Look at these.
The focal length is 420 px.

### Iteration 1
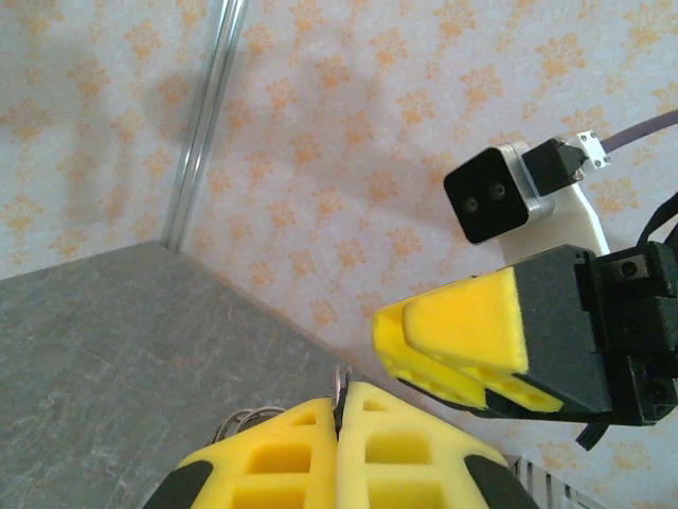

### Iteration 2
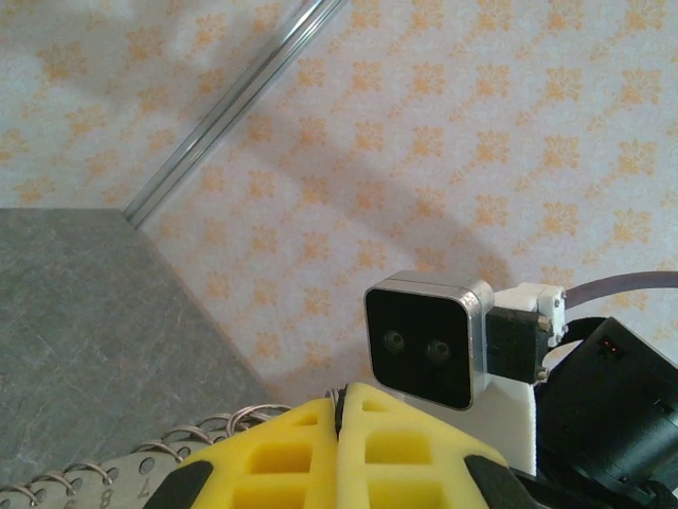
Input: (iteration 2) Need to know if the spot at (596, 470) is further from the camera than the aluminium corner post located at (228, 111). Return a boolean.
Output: false
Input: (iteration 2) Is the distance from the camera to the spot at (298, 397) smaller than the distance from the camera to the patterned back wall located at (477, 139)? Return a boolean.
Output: false
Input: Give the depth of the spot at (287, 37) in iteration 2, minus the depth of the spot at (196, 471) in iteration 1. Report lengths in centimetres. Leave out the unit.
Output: 58.8
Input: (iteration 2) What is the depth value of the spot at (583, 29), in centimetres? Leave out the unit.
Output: 57.0
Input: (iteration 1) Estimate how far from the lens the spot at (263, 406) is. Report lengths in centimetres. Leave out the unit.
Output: 54.5
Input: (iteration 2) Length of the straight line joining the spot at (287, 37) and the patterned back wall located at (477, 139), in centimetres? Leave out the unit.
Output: 33.4
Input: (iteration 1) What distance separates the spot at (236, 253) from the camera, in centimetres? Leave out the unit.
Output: 79.2
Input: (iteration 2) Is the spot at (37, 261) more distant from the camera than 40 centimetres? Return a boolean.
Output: true
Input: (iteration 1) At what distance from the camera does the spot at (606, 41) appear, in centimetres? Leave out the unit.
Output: 49.1
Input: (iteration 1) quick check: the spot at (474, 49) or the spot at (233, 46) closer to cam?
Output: spot at (474, 49)
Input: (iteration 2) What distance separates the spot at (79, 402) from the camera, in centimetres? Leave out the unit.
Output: 44.0
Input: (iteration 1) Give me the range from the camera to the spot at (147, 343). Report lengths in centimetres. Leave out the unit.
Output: 56.7
